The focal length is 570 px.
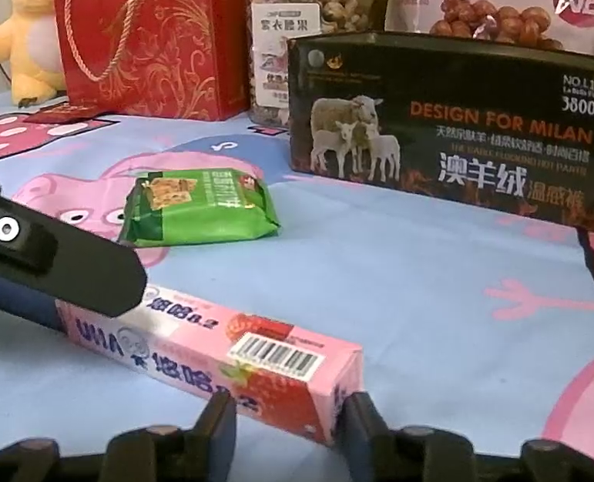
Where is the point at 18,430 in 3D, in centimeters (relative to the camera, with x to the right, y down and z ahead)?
(-8.9, 5.9, 16.0)

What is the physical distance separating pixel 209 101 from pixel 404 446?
434 millimetres

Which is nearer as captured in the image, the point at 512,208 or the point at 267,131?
the point at 512,208

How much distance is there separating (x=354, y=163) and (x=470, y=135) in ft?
0.24

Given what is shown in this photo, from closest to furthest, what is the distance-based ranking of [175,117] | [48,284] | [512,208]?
1. [48,284]
2. [512,208]
3. [175,117]

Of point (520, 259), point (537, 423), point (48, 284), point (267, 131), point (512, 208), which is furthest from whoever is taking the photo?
point (267, 131)

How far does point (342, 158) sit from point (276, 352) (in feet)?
0.68

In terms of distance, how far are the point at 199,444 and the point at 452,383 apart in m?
0.10

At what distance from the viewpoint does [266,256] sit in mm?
254

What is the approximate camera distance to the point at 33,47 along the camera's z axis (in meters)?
0.57

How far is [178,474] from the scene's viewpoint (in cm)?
8.8

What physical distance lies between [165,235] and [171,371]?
4.32 inches

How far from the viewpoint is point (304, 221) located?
287 mm

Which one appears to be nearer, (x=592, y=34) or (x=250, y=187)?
(x=250, y=187)

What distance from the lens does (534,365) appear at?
178mm

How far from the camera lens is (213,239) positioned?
0.27 meters

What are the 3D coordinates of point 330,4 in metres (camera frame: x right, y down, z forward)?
(0.026, -0.180, 0.410)

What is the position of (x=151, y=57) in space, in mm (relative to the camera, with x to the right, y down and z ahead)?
(-132, -169, 493)

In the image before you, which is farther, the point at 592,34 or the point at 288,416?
the point at 592,34

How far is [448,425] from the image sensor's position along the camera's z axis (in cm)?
15.6

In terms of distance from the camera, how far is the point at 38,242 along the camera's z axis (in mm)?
119

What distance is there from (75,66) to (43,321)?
16.12 inches

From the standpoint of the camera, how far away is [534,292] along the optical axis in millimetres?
217
